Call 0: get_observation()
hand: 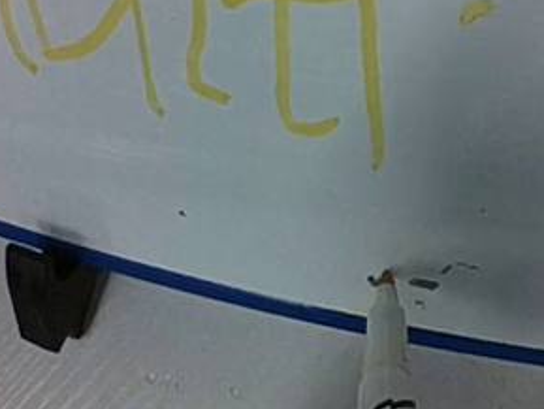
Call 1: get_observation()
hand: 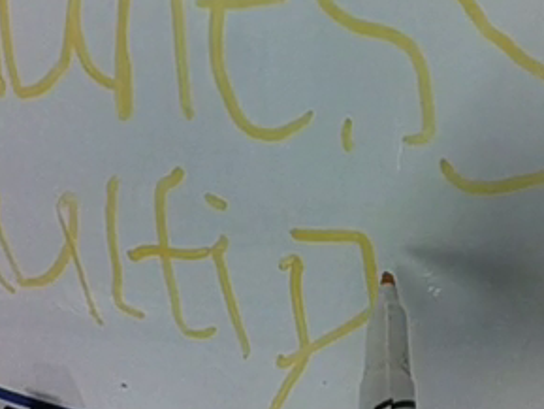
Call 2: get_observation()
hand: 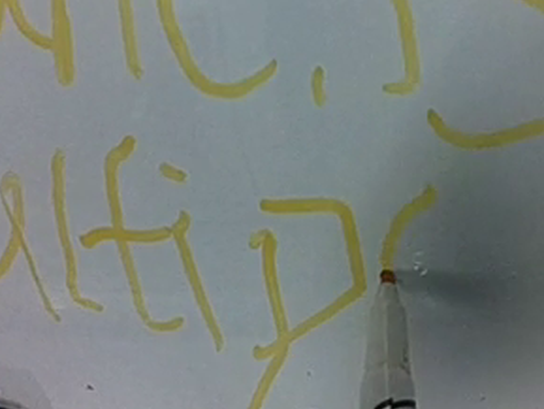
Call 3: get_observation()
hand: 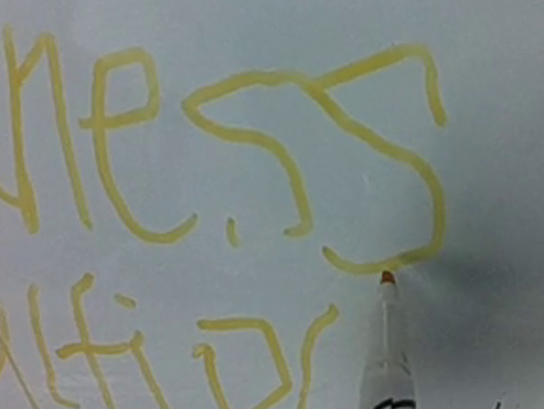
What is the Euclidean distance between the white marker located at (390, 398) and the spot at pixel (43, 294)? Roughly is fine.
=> approximately 10 cm
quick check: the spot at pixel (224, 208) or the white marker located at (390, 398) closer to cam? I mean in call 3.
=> the white marker located at (390, 398)
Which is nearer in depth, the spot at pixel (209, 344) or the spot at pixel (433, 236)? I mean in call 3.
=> the spot at pixel (433, 236)
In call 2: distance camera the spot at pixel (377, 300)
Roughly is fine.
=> approximately 14 cm
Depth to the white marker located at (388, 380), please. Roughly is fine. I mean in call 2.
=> approximately 11 cm
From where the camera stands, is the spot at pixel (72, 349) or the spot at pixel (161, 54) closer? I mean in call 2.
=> the spot at pixel (161, 54)
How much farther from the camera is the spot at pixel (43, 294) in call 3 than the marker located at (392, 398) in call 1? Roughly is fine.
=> 7 cm
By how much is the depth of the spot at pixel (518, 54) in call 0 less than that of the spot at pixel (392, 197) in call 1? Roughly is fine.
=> 4 cm
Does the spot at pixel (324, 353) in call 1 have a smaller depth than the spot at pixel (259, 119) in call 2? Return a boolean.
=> false
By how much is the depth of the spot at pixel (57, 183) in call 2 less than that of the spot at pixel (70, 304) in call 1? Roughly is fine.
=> 4 cm
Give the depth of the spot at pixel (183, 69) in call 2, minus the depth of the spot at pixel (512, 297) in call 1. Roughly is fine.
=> -3 cm
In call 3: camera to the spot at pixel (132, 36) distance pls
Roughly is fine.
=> approximately 13 cm
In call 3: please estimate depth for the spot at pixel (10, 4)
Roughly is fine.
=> approximately 13 cm
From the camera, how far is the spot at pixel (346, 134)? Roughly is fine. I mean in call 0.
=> approximately 12 cm
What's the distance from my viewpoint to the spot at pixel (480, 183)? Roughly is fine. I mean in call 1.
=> approximately 14 cm
